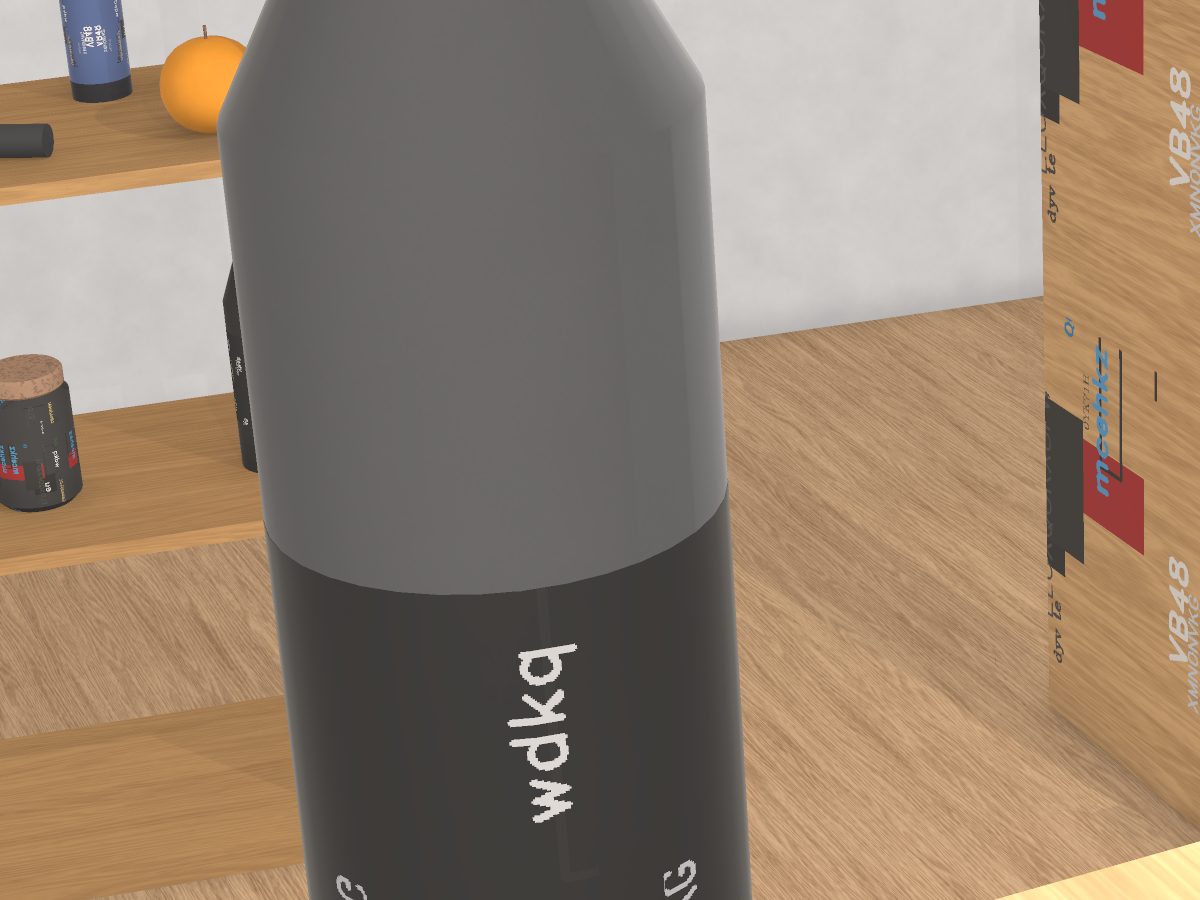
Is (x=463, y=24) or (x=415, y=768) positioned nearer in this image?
(x=463, y=24)

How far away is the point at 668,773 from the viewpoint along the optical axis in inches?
23.33

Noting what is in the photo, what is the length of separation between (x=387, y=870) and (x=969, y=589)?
7.762 feet

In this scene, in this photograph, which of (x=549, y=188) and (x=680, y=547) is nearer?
(x=549, y=188)

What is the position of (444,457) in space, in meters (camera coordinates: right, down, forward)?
(-0.027, 0.001, 0.555)

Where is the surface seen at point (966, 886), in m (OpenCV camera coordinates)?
(0.282, 0.335, 2.457)

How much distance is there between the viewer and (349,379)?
21.86 inches

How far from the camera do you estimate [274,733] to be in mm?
2737

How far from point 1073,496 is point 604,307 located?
6.794 ft

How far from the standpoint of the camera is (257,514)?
2.450 meters

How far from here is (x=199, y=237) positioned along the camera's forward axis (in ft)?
11.057

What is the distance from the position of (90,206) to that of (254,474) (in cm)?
89.4

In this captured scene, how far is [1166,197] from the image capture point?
2.347 m

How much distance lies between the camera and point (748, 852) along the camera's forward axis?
63.2 centimetres

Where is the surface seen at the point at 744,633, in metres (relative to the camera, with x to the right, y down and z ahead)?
(0.130, 0.165, 2.880)

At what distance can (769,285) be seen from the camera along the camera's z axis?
3530 mm

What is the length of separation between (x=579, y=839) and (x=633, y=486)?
6.9 centimetres

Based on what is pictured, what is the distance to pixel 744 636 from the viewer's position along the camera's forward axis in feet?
9.429

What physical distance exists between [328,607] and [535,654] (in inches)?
1.56

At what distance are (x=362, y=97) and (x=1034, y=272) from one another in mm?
3102
